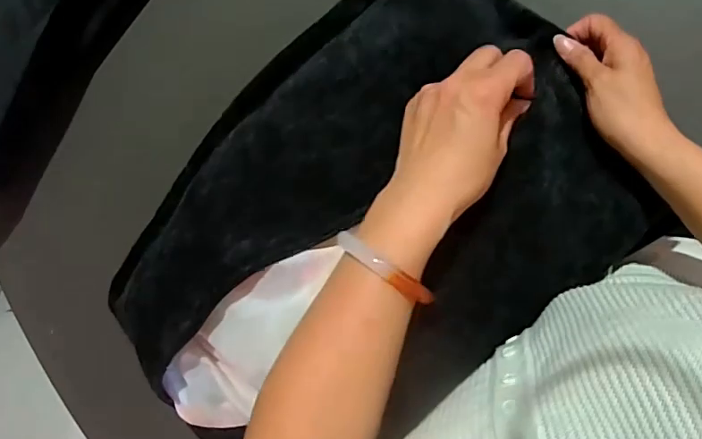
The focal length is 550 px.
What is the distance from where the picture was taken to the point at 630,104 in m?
0.318

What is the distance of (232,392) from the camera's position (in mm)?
465

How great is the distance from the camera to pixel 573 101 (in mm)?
367

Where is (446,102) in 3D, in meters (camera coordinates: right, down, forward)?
(0.058, -0.071, 0.327)

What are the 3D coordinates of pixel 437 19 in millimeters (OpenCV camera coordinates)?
(60, -145, 377)

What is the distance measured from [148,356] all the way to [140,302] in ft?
0.170

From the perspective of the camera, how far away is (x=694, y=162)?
29.7cm

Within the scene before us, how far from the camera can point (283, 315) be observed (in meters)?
0.402

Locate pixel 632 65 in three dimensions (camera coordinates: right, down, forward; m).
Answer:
(0.184, -0.104, 0.321)

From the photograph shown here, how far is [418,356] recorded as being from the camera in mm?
368

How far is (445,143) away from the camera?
1.051 feet

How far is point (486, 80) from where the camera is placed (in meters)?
0.325

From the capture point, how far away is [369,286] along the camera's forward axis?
31.5 cm
